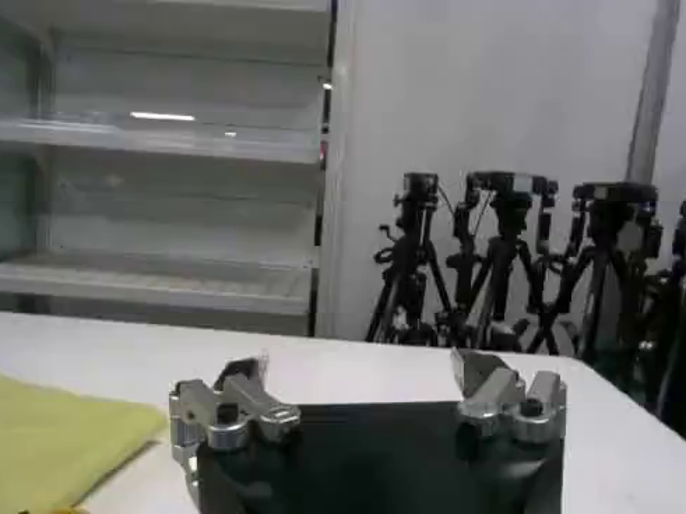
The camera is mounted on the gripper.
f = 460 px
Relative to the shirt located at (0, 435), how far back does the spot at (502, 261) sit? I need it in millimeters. Estimated 856 mm.
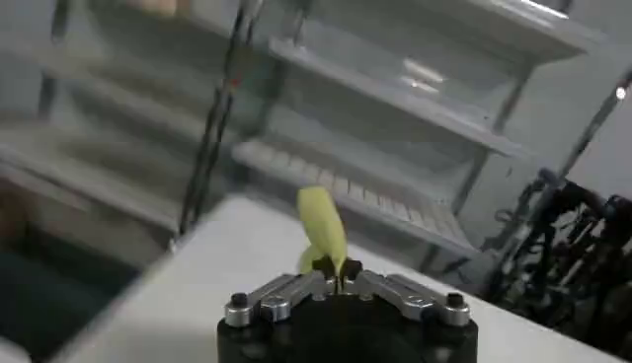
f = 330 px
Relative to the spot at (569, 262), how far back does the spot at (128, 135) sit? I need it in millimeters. Estimated 214 mm.
